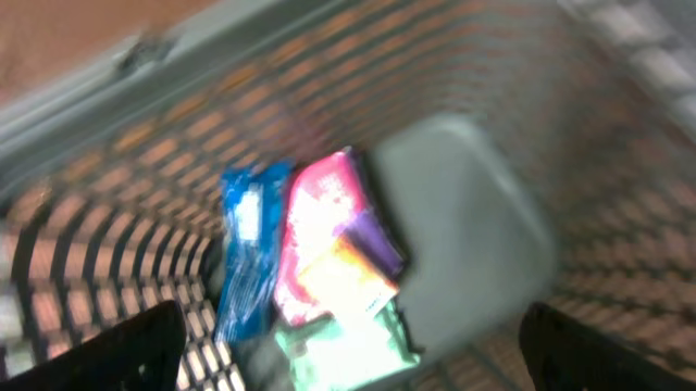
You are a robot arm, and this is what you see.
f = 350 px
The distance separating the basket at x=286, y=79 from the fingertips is 18.7 cm.
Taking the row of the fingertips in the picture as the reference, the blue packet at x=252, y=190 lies above it.
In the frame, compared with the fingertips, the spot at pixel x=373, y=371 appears lower.
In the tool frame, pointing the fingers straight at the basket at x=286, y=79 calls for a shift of 4.3 cm left and 3.8 cm up.
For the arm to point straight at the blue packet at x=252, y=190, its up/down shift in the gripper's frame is 6.2 cm down.
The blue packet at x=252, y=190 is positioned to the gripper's left.
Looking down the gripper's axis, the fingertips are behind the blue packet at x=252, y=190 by 21.3 cm.
